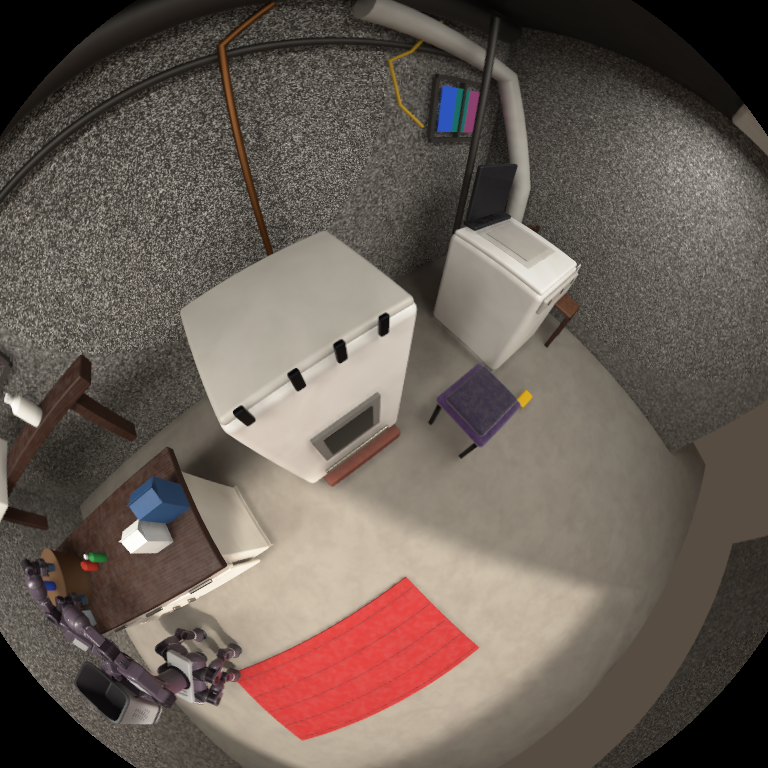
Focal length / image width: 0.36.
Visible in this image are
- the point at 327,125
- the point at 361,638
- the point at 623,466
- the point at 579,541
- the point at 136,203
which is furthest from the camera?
the point at 623,466

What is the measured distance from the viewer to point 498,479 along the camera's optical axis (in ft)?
6.390

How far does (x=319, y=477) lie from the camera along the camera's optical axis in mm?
1737

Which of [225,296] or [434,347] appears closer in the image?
[225,296]

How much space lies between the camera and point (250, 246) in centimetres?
153.5

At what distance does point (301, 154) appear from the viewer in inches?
48.42

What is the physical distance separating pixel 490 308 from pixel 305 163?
163.9 cm

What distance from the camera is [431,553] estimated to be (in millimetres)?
1695

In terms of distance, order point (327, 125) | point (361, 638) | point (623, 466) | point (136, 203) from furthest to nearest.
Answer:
1. point (623, 466)
2. point (361, 638)
3. point (327, 125)
4. point (136, 203)

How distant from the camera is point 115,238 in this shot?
2.677 feet

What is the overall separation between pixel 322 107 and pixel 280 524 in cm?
281.4

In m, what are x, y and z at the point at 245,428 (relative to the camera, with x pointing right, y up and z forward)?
(-0.421, -0.135, 0.758)

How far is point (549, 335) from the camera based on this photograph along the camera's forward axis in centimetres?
263.2

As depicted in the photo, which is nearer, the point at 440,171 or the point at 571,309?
the point at 440,171

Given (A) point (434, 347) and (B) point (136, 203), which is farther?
(A) point (434, 347)

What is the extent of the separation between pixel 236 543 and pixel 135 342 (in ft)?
4.859

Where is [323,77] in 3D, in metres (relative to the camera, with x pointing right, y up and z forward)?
(-0.346, 1.755, 0.835)

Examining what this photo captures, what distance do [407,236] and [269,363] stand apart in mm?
2280

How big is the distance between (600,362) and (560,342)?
0.599 meters

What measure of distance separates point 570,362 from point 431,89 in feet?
9.387

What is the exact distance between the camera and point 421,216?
235.7cm

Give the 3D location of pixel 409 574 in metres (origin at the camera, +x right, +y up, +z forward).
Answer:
(0.180, -1.348, 1.622)

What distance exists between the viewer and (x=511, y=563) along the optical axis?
1.632 metres
